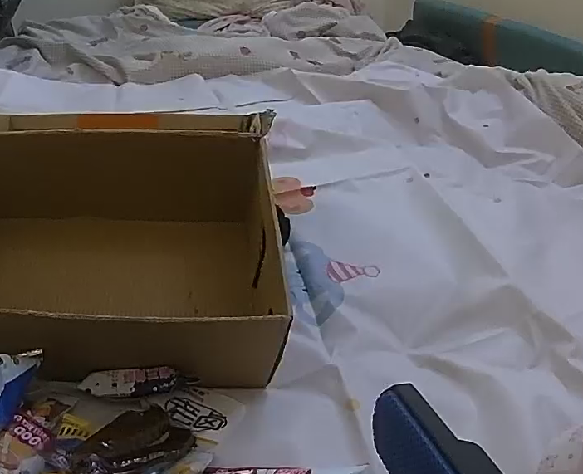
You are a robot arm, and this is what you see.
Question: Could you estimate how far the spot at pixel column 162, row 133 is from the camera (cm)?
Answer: 40.8

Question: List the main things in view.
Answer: Cardboard box, packaged snacks, white printed sheet, patterned fabric, dark blue object at the bottom edge

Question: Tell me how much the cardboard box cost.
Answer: Can't tell from the photo.

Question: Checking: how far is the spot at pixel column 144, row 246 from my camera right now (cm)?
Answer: 45.5

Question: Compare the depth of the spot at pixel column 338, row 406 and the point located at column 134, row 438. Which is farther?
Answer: spot at pixel column 338, row 406

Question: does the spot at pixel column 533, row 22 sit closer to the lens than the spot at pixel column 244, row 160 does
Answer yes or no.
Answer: no

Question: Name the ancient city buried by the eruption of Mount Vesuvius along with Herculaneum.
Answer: Pompeii

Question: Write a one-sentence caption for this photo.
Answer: An open cardboard box sits on a wrinkled white printed sheet beside a pile of wrapped snacks.

